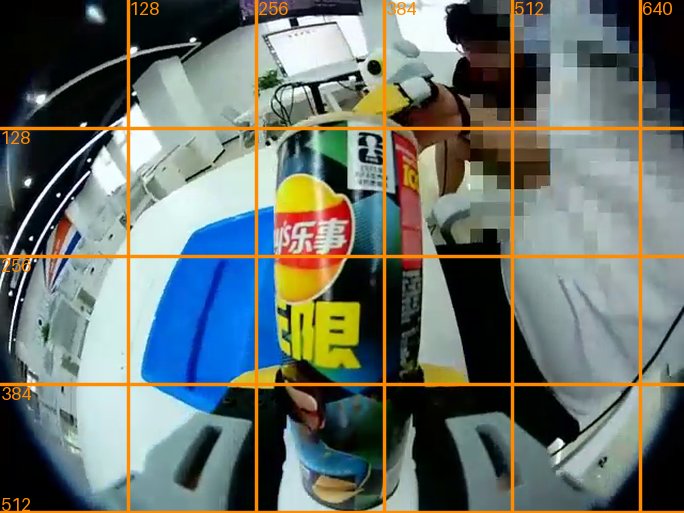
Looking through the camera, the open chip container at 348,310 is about 7 centimeters away.
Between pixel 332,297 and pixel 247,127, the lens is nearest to pixel 332,297.
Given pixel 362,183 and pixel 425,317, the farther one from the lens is pixel 425,317.
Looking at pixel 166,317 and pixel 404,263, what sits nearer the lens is pixel 404,263.
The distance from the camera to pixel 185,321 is 23 centimeters.
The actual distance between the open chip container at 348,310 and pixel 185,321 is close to 28 centimeters.
